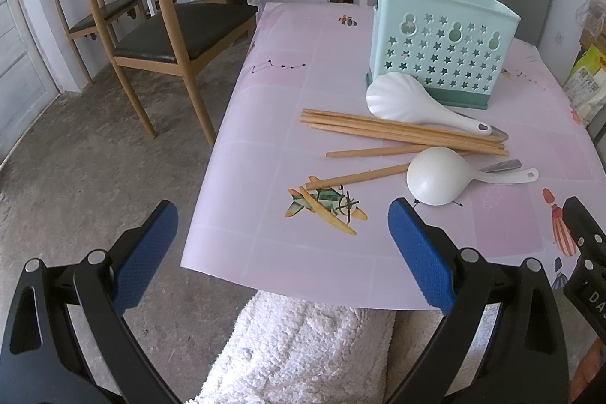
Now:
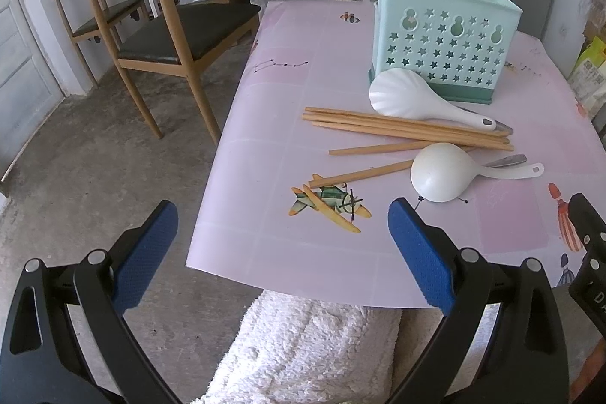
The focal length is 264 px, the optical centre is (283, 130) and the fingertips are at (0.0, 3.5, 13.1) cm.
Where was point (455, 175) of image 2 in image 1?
[451, 179]
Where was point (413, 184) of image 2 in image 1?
[409, 187]
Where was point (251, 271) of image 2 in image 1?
[247, 273]
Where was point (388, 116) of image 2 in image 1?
[385, 119]
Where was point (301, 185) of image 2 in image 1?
[298, 187]
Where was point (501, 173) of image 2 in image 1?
[496, 178]
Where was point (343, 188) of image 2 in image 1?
[339, 190]
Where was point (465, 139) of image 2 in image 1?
[461, 143]
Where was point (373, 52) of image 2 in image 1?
[371, 56]
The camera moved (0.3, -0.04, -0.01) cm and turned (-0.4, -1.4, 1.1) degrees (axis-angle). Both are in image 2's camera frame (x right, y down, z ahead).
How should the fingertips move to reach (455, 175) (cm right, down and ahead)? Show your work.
Match in image 1: (451, 179)
Lens distortion: too large to triangulate
Estimated depth ≈ 17.6 cm
Right of the camera ≈ 13.6 cm
Down from the camera ≈ 3.6 cm
Offset = (right, down, depth) − fingertips = (13.6, 3.6, 17.6) − (0.0, 3.5, 13.1) = (13.6, 0.1, 4.5) cm
Between the fingers? no
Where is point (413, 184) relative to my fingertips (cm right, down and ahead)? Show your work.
Match in image 1: (409, 187)
Lens distortion: too large to triangulate
Estimated depth ≈ 19.1 cm
Right of the camera ≈ 10.4 cm
Down from the camera ≈ 4.3 cm
Offset = (right, down, depth) − fingertips = (10.4, 4.3, 19.1) − (0.0, 3.5, 13.1) = (10.4, 0.8, 6.0) cm
Between the fingers? no
